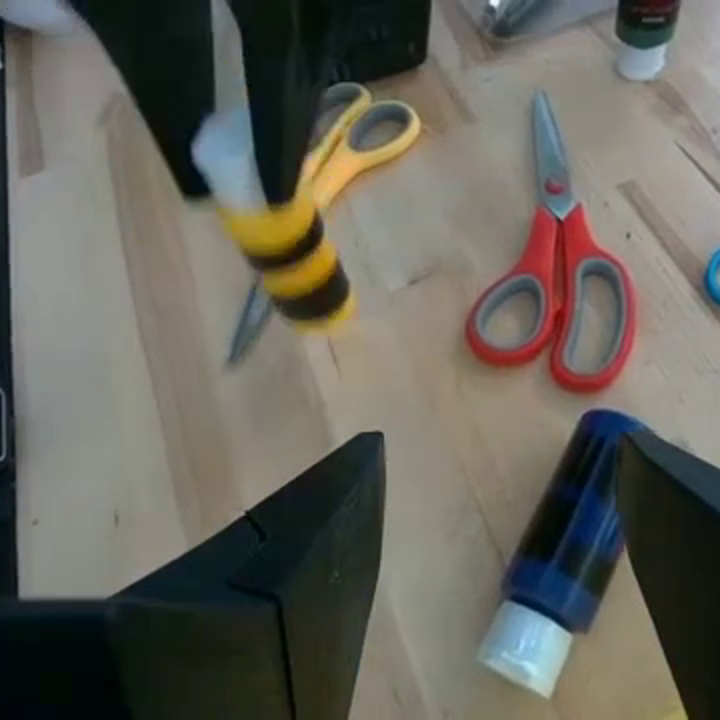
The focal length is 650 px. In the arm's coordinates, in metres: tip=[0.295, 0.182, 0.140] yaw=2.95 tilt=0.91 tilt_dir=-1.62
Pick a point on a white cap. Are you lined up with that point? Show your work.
White cap: at (527, 647)
Where the gripper would land if lowered straight down: (551, 601)
Offset right in the image ~ -0.009 m
Offset up in the image ~ -0.014 m
Image right, in the arm's axes = (cos(yaw), sin(yaw)) = (cos(2.95), sin(2.95)) = (-0.982, 0.190)
Image up, in the arm's axes = (-sin(yaw), cos(yaw)) = (-0.190, -0.982)
Move = offset right * image right + offset up * image up = -0.009 * (-0.982, 0.190) + (-0.014) * (-0.190, -0.982) = (0.011, 0.012) m
Goal = tip + move = (0.295, 0.182) + (0.011, 0.012) = (0.306, 0.194) m
Distance to move = sqrt(0.011**2 + 0.012**2) = 0.016 m
Lined up (within 0.02 m)? 0.016 < 0.02, so yes
